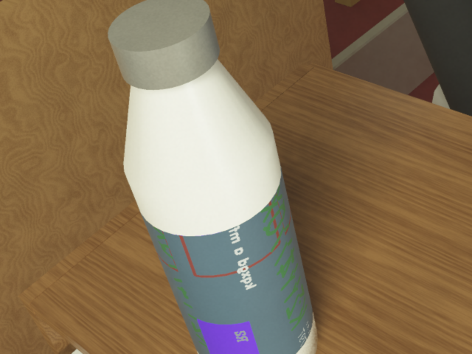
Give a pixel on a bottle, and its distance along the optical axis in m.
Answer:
(210, 186), 0.228 m

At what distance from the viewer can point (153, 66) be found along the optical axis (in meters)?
0.209

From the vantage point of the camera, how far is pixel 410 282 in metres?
0.326

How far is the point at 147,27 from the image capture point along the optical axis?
0.708ft

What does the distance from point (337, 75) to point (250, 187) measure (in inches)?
9.00

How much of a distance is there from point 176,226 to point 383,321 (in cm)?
11.7

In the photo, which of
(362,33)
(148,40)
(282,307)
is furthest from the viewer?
(362,33)

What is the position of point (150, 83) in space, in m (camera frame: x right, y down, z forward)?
(-0.024, -0.026, 0.214)

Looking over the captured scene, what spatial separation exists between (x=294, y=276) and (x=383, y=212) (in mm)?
100

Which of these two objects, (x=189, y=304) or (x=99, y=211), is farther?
(x=99, y=211)

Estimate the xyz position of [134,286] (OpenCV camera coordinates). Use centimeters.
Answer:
(-4.7, 5.1, 35.6)

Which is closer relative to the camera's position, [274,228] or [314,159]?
[274,228]

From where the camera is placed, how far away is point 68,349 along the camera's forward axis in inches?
15.45

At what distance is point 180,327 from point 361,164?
4.95 inches

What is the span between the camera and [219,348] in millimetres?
282

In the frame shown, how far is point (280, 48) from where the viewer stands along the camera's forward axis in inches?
38.09

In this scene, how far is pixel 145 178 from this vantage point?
23.3 cm

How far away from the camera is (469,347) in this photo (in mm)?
296
